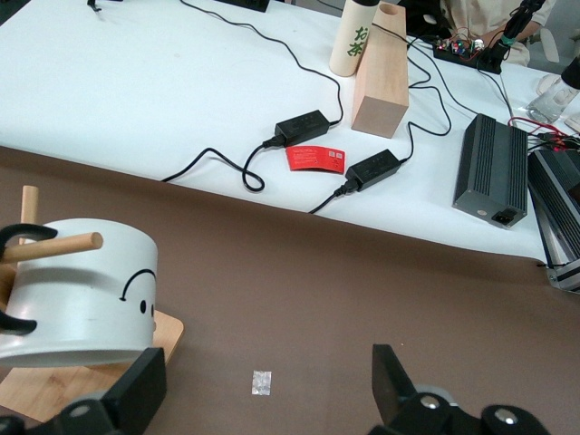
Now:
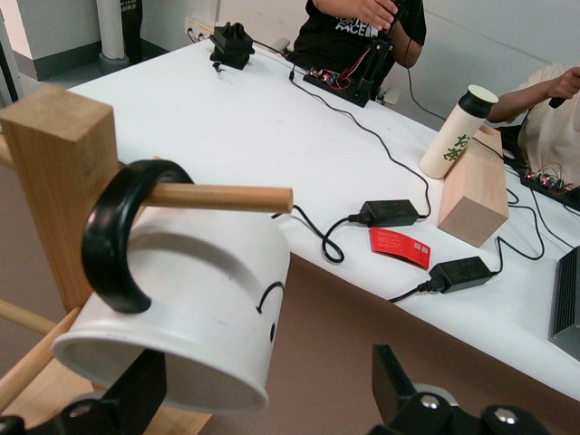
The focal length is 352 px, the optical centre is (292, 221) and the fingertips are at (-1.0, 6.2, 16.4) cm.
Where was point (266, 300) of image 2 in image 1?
[128, 289]
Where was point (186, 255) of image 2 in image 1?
[54, 282]
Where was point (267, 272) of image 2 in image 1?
[125, 269]
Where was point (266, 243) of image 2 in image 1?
[119, 249]
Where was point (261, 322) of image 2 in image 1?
[127, 306]
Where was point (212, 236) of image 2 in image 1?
[71, 261]
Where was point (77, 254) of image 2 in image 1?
out of view
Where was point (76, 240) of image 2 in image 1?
out of view
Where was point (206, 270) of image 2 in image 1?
[71, 288]
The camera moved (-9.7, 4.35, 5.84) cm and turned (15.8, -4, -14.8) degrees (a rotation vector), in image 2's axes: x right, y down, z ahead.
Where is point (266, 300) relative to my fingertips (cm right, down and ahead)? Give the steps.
Match in image 1: (128, 289)
Lens distortion: small
Without the rotation = (128, 289) rotated by (-15.8, 4, 14.8) degrees = (120, 348)
Parallax in x = 120 - 266 = -146 px
Pixels from centre = 120 - 292 = -172 px
Depth = (focal length * move right - pixels from centre * move ahead) / parallax = (352 * (-9.7) - (-172) * 5.84) / (-146) = (-3414.4 - (-1004.48)) / (-146) = -2409.92 / (-146) = 16.5 cm
Right of the camera = (x - centre x) * depth / focal length = (266 - 292) * 16.5 / 352 = -1.2 cm
Down from the camera = (y - centre y) * depth / focal length = (300 - 221) * 16.5 / 352 = 3.7 cm
From the fingertips = (right, down, depth) - fingertips = (-1.2, 3.7, 16.5) - (-1.0, 6.2, 16.4) = (-0.2, -2.5, 0.1) cm
Between the fingers? no
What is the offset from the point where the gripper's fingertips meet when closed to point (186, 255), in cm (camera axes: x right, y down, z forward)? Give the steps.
Match in image 1: (54, 282)
Lens distortion: small
Without the rotation = (54, 282) rotated by (-15.8, 4, 14.8) degrees = (54, 319)
Parallax in x = 54 - 186 = -132 px
Pixels from centre = 54 - 292 = -238 px
Depth = (focal length * move right - pixels from centre * move ahead) / parallax = (352 * (-9.7) - (-238) * 5.84) / (-132) = (-3414.4 - (-1389.92)) / (-132) = -2024.48 / (-132) = 15.3 cm
Right of the camera = (x - centre x) * depth / focal length = (186 - 292) * 15.3 / 352 = -4.6 cm
Down from the camera = (y - centre y) * depth / focal length = (255 - 221) * 15.3 / 352 = 1.5 cm
From the fingertips = (right, down, depth) - fingertips = (-4.6, 1.5, 15.3) - (-1.0, 6.2, 16.4) = (-3.6, -4.7, -1.1) cm
Between the fingers? no
